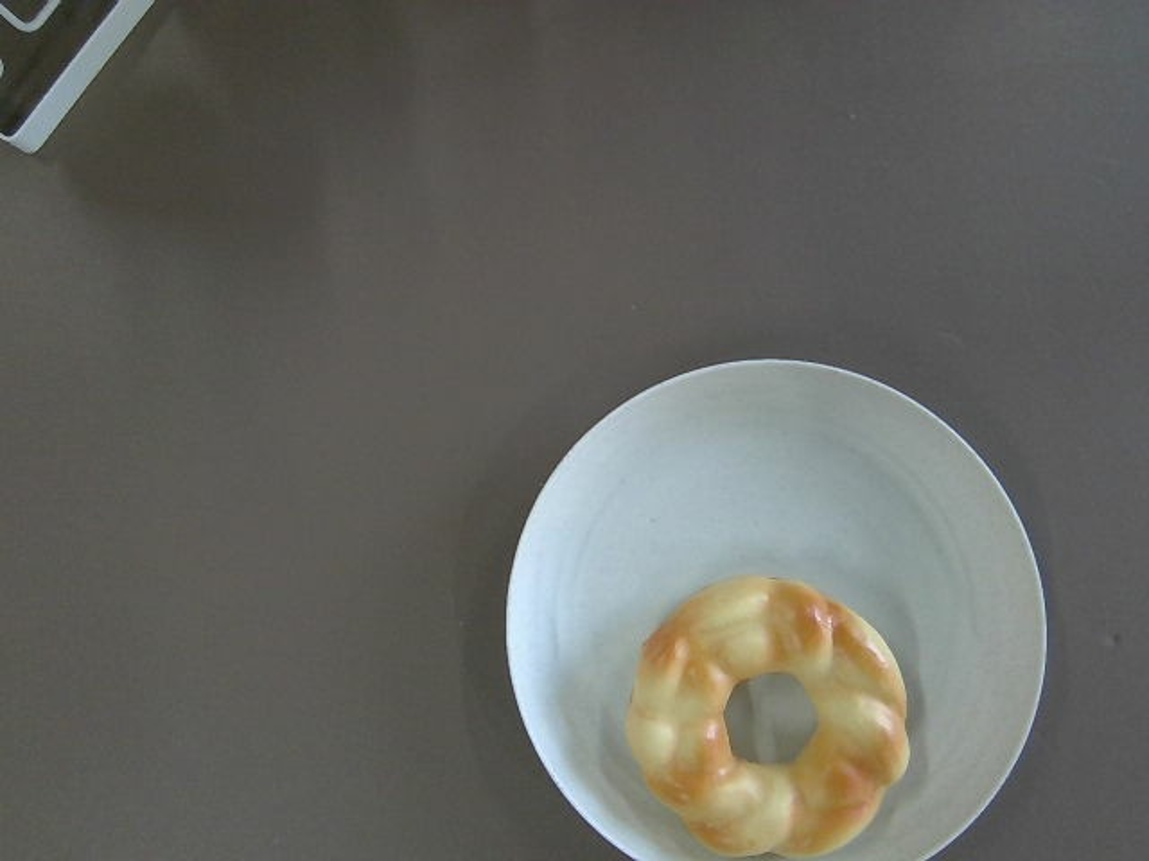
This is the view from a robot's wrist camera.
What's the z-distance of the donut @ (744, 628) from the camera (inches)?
12.3in
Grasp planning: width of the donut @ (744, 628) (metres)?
0.100m
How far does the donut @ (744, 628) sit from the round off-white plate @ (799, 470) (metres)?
0.071m
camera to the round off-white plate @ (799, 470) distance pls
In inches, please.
13.4in
